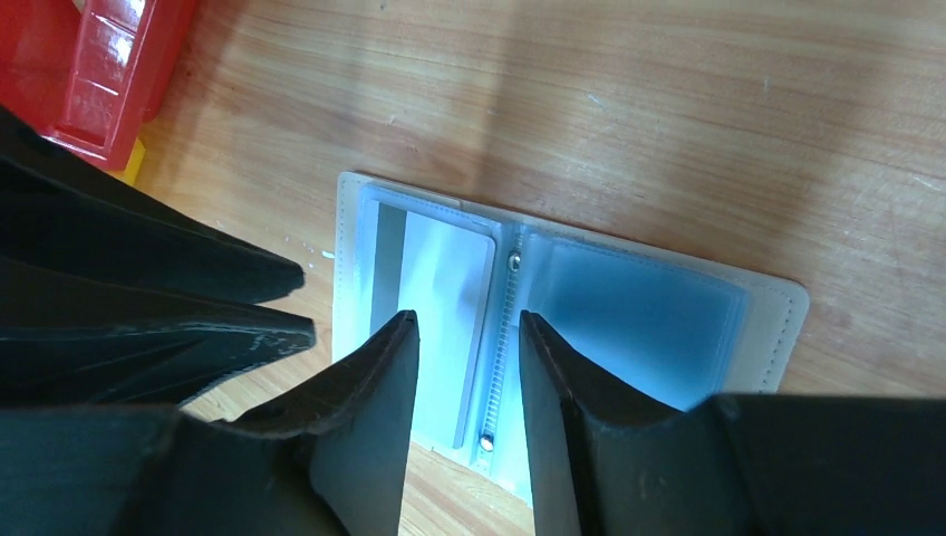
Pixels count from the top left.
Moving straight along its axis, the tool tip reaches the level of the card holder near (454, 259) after 0.025 m.
